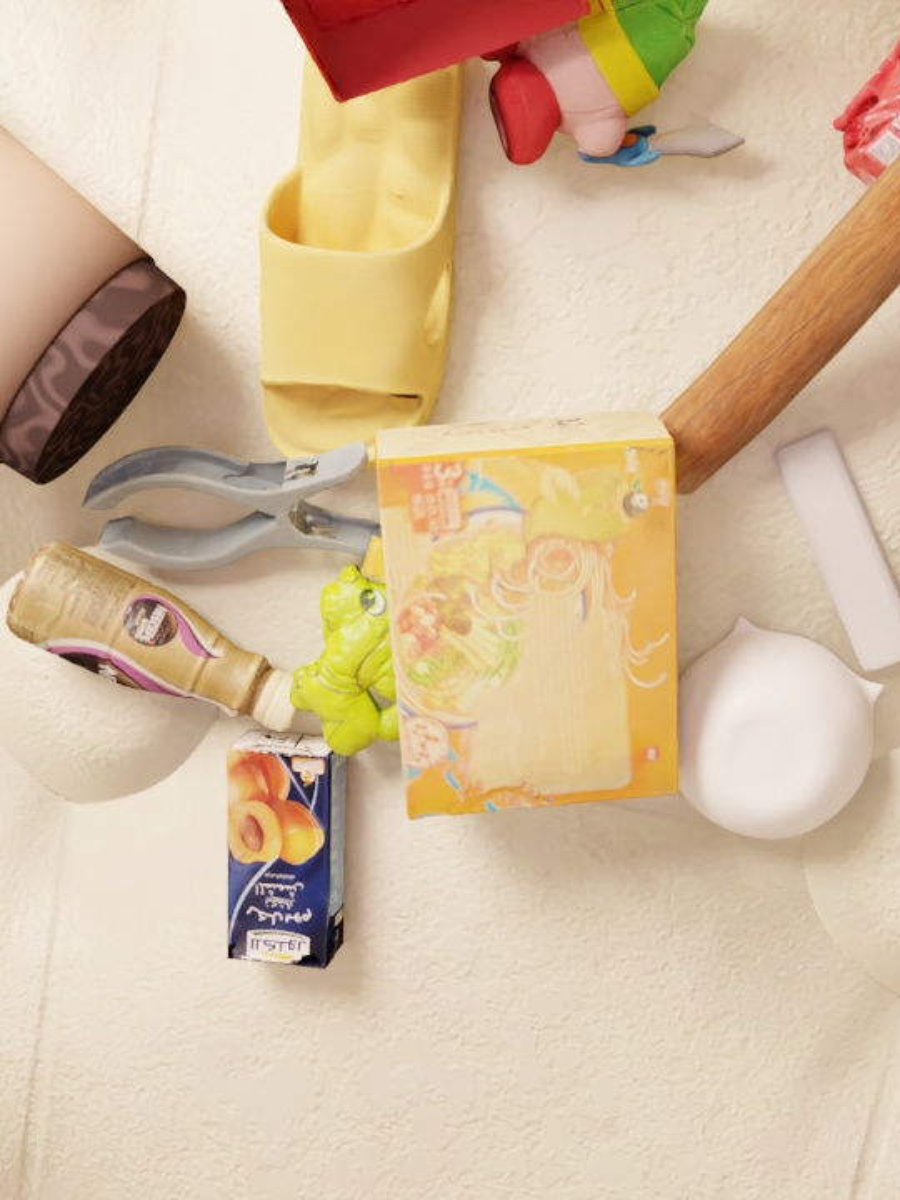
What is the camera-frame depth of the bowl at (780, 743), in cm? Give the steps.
Opposite edges: (748, 620), (748, 838)
Real size across the view ≈ 11.6 cm
Size in the image = 838 − 620 = 218 px
Focal length ≈ 1530 px
Distance = focal length × real size ÷ size in the image = 1530 × 11.6 ÷ 218 = 81.4 cm
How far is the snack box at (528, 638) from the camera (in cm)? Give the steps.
Opposite edges: (528, 420), (525, 806)
Real size across the view ≈ 19.9 cm
Size in the image = √((528 − 525)² + (806 − 420)²) = 386 px
Distance = focal length × real size ÷ size in the image = 1530 × 19.9 ÷ 386 = 78.9 cm
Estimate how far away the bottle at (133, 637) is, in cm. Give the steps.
Opposite edges: (11, 591), (296, 710)
Real size across the view ≈ 17.3 cm
Size in the image = √((296 − 11)² + (710 − 591)²) = 309 px
Distance = focal length × real size ÷ size in the image = 1530 × 17.3 ÷ 309 = 85.7 cm
